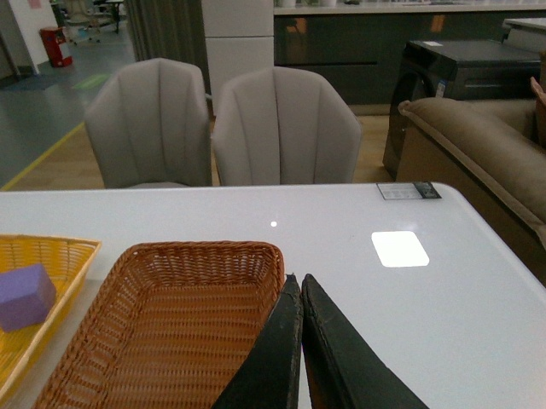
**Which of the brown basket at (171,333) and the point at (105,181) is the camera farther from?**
The point at (105,181)

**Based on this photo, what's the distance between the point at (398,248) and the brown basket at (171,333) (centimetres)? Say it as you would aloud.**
Forty-three centimetres

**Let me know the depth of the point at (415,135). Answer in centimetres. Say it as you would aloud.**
One hundred fifty-seven centimetres

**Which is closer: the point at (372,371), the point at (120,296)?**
The point at (372,371)

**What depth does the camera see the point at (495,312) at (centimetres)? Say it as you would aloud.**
Fifty-three centimetres

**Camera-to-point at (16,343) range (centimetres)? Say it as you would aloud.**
Forty-five centimetres

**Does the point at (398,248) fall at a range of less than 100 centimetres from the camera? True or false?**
True

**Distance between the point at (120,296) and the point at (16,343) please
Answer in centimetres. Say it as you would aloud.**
Fourteen centimetres

